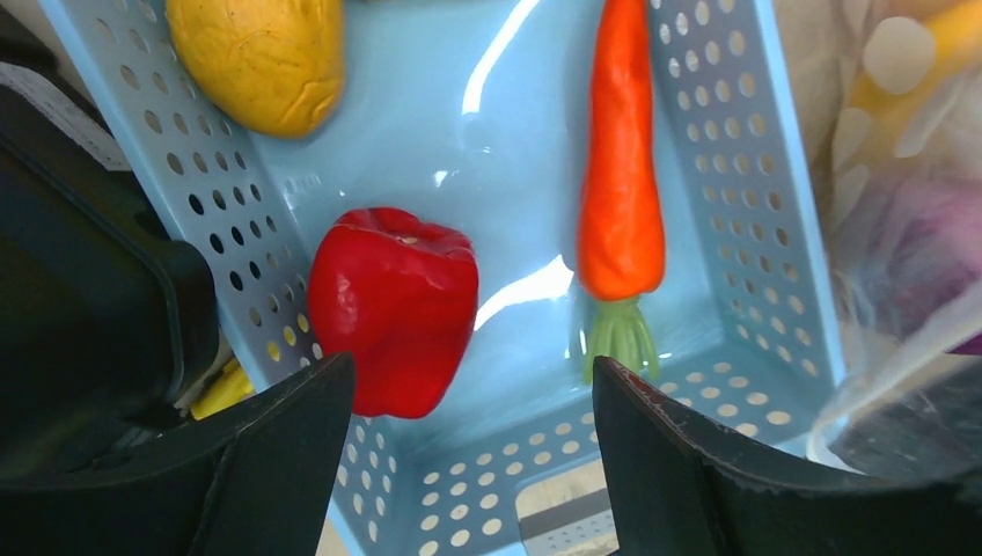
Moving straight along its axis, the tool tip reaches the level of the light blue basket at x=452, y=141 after 12.8 centimetres.
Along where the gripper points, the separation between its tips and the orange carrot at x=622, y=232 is 8.0 centimetres.
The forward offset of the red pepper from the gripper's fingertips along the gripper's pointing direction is 4.8 centimetres.
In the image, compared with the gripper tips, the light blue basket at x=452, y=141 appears higher.
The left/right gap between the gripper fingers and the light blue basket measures 1.5 centimetres to the left.
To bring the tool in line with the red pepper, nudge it left.
